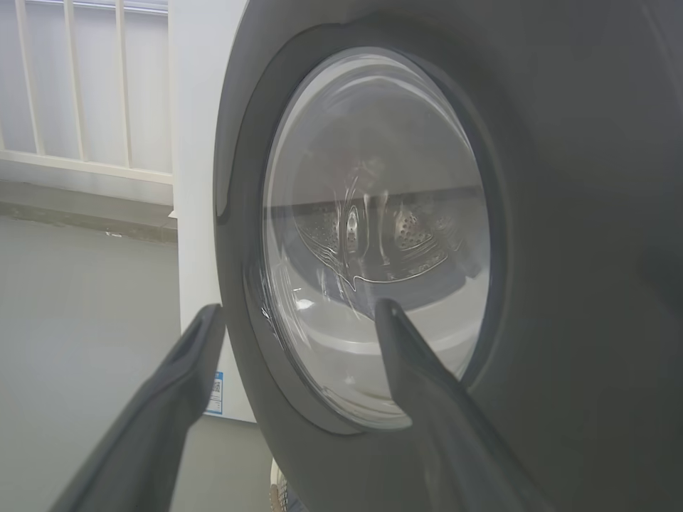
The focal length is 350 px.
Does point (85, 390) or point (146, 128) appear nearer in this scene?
point (85, 390)

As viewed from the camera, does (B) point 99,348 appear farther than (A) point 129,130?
No

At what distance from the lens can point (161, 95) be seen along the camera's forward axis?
1083 millimetres

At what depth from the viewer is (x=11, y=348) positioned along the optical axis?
2.220 feet

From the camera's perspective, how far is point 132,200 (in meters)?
1.292

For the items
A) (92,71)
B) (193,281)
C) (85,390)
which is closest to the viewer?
(193,281)

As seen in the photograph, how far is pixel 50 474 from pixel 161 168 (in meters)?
0.988

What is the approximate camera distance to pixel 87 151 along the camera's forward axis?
3.782ft

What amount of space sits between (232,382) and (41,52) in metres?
1.237

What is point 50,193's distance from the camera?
1229 millimetres

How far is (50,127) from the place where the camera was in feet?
3.621

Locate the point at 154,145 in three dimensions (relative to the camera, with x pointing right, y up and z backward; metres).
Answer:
(-0.652, 0.387, -1.161)

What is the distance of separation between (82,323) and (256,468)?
0.558 meters

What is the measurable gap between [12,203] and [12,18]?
23.87 inches

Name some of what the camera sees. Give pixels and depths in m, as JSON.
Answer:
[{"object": "white railing", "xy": [33, 86], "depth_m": 1.029}]

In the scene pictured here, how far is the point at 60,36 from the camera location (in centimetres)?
97.8

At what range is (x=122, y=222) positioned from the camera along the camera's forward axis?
46.30 inches

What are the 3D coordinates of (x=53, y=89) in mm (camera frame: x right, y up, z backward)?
(-960, 556, -1049)
